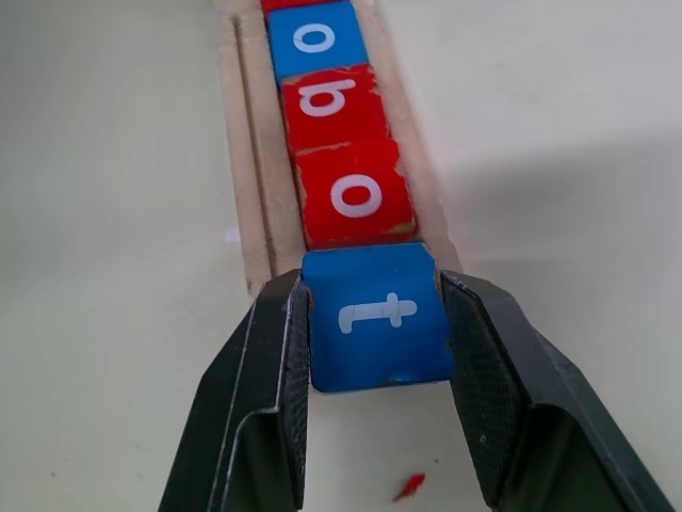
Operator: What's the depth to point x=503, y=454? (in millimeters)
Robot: That's 64 mm.
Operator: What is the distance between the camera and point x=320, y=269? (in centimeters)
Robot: It's about 10 cm away.
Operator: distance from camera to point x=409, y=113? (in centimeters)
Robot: It's 15 cm away.
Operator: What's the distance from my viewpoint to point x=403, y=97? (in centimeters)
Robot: It's roughly 15 cm from the lens.
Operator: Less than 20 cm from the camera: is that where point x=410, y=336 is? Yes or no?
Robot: Yes.
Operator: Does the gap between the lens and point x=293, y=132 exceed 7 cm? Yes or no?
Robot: Yes.
